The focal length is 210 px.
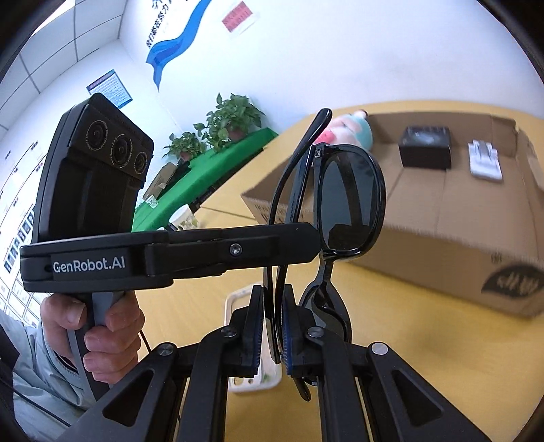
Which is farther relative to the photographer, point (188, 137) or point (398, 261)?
point (188, 137)

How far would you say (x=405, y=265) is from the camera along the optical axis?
0.176 m

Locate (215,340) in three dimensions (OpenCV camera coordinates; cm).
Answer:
(-2.2, 4.1, 7.2)

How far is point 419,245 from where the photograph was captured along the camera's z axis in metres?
0.143

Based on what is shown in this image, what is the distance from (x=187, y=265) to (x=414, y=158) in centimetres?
38.8

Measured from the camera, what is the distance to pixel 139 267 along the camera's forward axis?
0.193 ft

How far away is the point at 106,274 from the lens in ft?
0.172

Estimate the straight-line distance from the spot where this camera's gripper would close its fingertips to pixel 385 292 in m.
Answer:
0.145

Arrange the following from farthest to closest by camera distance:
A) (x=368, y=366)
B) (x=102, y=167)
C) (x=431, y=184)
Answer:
(x=431, y=184) → (x=102, y=167) → (x=368, y=366)

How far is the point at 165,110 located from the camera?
1.839m

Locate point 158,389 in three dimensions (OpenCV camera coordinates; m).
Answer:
(-0.035, 0.047, 0.044)

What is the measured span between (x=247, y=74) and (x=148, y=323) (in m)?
1.351

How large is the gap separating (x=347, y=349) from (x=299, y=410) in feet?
0.501

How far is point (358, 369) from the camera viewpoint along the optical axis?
0.061 meters

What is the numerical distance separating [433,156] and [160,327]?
0.594m

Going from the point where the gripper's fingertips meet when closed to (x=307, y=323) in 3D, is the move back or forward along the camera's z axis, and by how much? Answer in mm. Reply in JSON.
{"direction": "back", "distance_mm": 42}

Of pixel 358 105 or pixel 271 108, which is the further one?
pixel 271 108

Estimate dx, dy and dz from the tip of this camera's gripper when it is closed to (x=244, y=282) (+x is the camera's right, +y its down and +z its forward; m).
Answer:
(-0.046, 0.038, 0.196)

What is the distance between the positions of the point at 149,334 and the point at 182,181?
4.022 feet

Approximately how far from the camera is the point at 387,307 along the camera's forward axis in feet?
0.616

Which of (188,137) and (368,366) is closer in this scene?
(368,366)

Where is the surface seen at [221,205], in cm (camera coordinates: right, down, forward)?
(-15.2, -8.7, 59.9)

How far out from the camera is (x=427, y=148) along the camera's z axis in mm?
257

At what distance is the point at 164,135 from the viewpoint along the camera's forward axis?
194.4 centimetres

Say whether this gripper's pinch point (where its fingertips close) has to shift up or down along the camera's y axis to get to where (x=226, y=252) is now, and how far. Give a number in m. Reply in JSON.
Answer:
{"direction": "up", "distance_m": 0.030}

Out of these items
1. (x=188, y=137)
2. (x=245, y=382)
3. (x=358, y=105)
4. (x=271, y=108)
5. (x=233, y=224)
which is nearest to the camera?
(x=245, y=382)

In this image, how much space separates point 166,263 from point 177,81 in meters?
2.106
